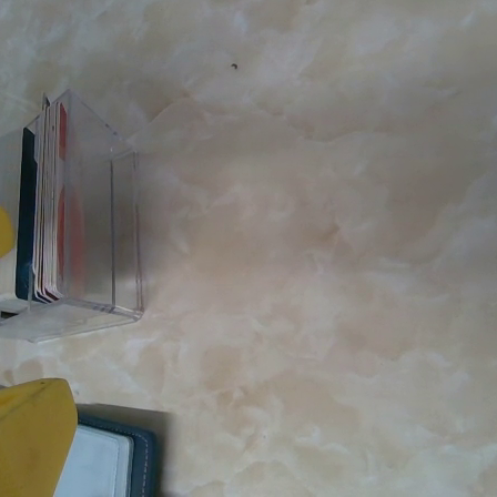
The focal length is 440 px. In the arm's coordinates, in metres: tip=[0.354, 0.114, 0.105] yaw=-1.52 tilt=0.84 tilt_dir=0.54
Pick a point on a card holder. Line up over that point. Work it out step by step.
Card holder: at (109, 464)
Where the gripper would land: (397, 377)
Error right in the image ≈ -0.142 m
Error up in the image ≈ -0.043 m
Image right, in the arm's axes = (cos(yaw), sin(yaw)) = (cos(-1.52), sin(-1.52)) = (0.051, -0.999)
Image up, in the arm's axes = (-sin(yaw), cos(yaw)) = (0.999, 0.051)
Move = error right · image right + error up · image up = -0.142 · (0.051, -0.999) + (-0.043) · (0.999, 0.051) = (-0.050, 0.140) m
New position = tip + move = (0.354, 0.114) + (-0.050, 0.140) = (0.304, 0.254) m
Distance to move = √((-0.050)² + 0.140²) = 0.149 m
Lined up before the move (within 0.02 m)? 0.149 ≥ 0.02, so no
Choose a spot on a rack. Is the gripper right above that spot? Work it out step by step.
Rack: at (64, 220)
Where the gripper would land: (397, 377)
Error right in the image ≈ -0.124 m
Error up in the image ≈ 0.066 m
Image right, in the arm's axes = (cos(yaw), sin(yaw)) = (cos(-1.52), sin(-1.52)) = (0.051, -0.999)
Image up, in the arm's axes = (-sin(yaw), cos(yaw)) = (0.999, 0.051)
Move = error right · image right + error up · image up = -0.124 · (0.051, -0.999) + 0.066 · (0.999, 0.051) = (0.060, 0.127) m
New position = tip + move = (0.354, 0.114) + (0.060, 0.127) = (0.414, 0.241) m
Distance to move = √(0.060² + 0.127²) = 0.140 m
Lined up (within 0.02 m)? 0.140 ≥ 0.02, so no
